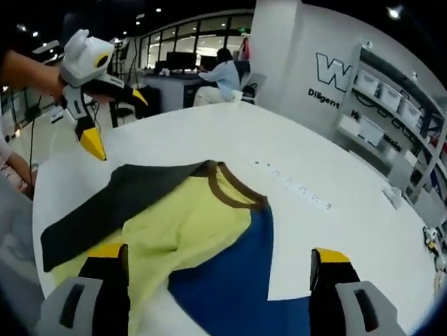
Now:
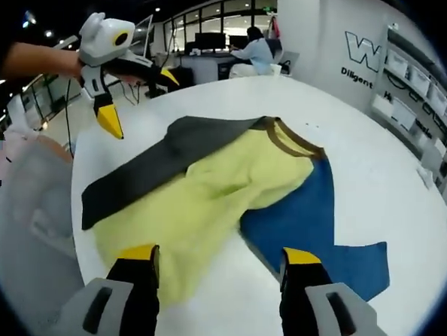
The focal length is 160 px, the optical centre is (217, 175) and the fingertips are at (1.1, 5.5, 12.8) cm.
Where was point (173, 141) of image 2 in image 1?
[116, 189]
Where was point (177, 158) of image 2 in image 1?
[117, 210]
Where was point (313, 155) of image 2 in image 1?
[254, 205]
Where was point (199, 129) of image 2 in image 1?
[139, 179]
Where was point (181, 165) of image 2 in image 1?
[119, 220]
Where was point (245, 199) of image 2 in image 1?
[169, 263]
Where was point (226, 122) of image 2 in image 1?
[167, 169]
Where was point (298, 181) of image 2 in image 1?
[232, 237]
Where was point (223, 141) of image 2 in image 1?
[162, 191]
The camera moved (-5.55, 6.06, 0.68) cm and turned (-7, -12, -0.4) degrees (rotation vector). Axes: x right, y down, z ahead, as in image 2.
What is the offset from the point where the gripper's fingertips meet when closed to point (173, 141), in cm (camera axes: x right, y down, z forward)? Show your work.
Match in image 1: (116, 189)
Lens distortion: too large to triangulate
Depth by eye ~ 29.6 cm
Right of the camera ~ -8.5 cm
Down from the camera ~ -6.7 cm
From the fingertips = (right, down, depth) - fingertips = (-8.5, -6.7, 29.6) - (1.1, 5.5, 12.8) = (-9.6, -12.2, 16.8) cm
If I closed now, would that point be between the fingertips? no
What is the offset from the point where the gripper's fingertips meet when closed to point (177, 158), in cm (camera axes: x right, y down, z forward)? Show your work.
Match in image 1: (117, 210)
Lens distortion: too large to triangulate
Depth by eye ~ 26.8 cm
Right of the camera ~ -6.7 cm
Down from the camera ~ -3.0 cm
From the fingertips = (right, down, depth) - fingertips = (-6.7, -3.0, 26.8) - (1.1, 5.5, 12.8) = (-7.8, -8.5, 14.0) cm
If I closed now, would that point be between the fingertips? no
